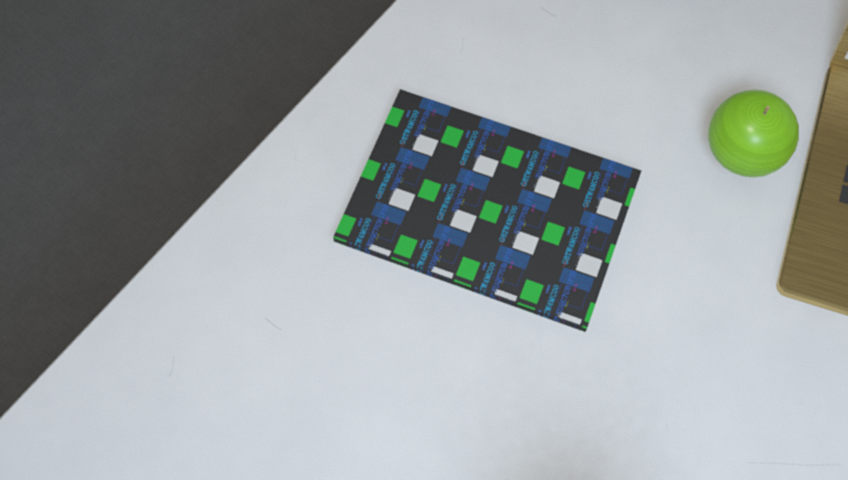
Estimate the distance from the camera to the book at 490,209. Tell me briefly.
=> Estimated at 92.6cm.
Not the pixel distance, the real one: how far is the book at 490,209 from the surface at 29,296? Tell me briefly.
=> About 88.4cm apart.
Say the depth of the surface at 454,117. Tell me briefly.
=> It's roughly 95.9cm from the lens.
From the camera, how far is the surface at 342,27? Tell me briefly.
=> Close to 174.4cm.
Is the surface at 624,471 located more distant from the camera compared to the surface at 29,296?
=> No
